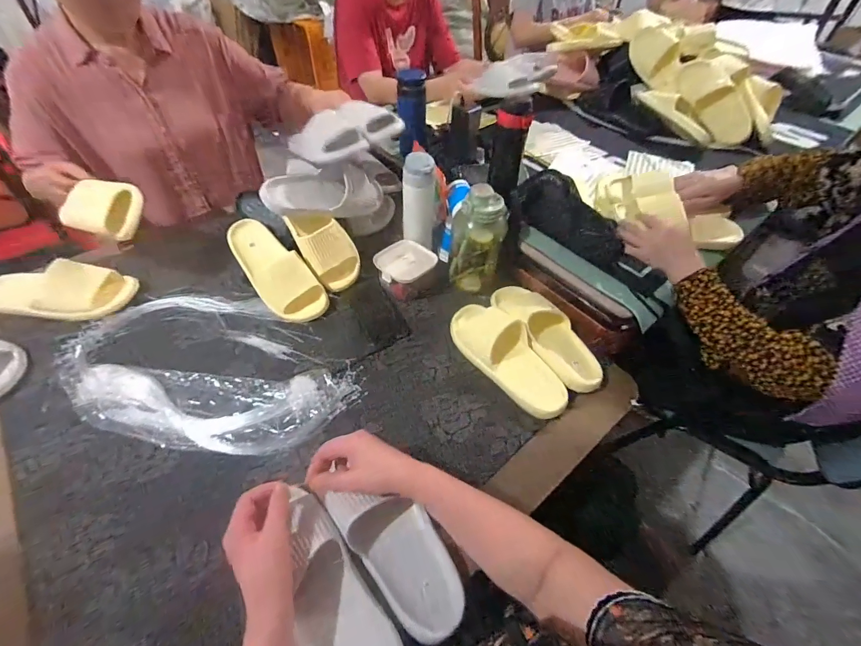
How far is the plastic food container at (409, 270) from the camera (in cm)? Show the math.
Opposite edges: (384, 286), (436, 254)
Real span across the line of sight ≈ 12.7 cm
Apparent span = sqrt((436 - 384)^2 + (286 - 254)^2) = 61 px
Focal length ≈ 380 px
Distance = focal length * real span / apparent span = 380 * 12.7 / 61 = 79.1 cm
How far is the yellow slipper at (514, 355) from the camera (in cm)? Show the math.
Opposite edges: (458, 310), (566, 408)
Real span across the line of sight ≈ 25.9 cm
Apparent span = sqrt((566 - 458)^2 + (408 - 310)^2) = 146 px
Distance = focal length * real span / apparent span = 380 * 25.9 / 146 = 67.4 cm
